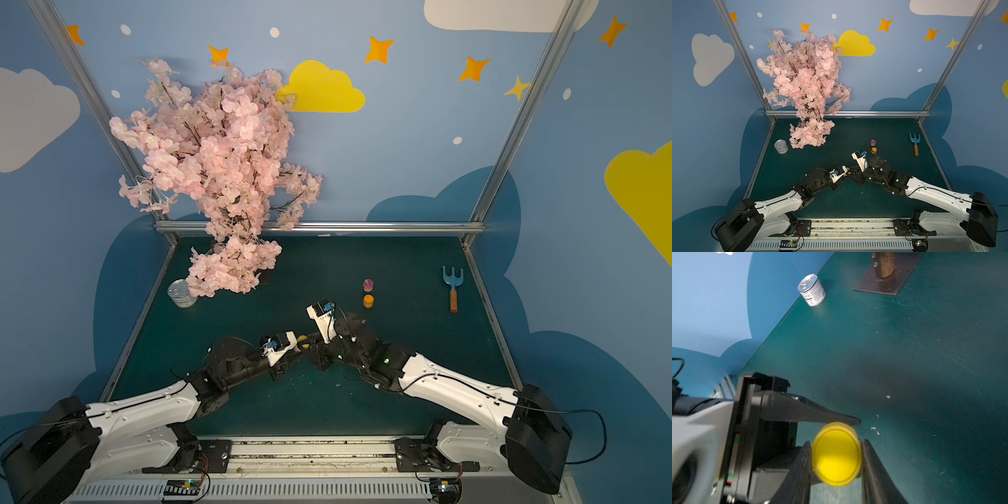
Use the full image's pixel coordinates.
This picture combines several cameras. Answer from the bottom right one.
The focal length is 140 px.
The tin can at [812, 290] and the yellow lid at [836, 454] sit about 0.474 meters from each other.
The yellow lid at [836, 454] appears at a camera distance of 0.087 meters.
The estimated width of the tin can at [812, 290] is 0.071 meters.
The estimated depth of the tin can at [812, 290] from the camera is 0.456 meters.
